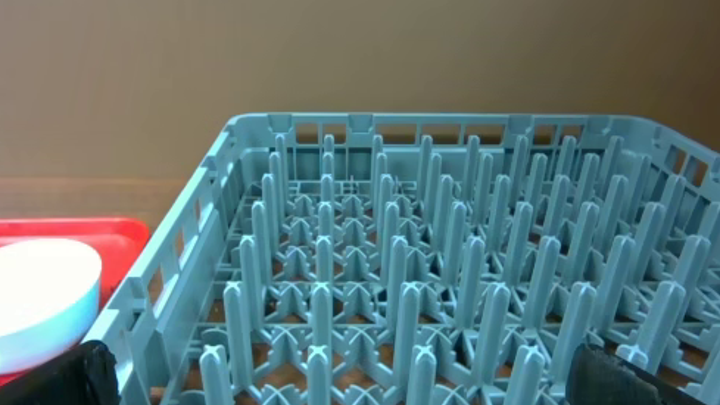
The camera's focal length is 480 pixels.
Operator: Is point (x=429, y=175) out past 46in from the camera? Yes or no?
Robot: no
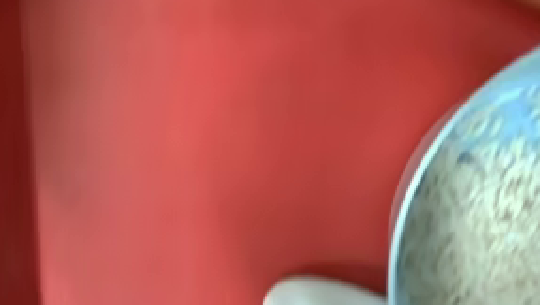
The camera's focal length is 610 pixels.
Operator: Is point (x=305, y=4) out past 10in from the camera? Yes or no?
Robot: no
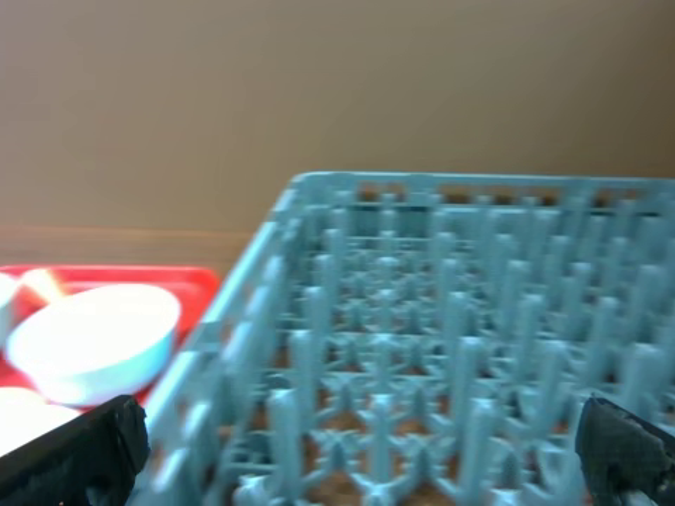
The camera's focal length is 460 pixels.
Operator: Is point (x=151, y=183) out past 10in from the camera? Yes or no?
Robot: yes
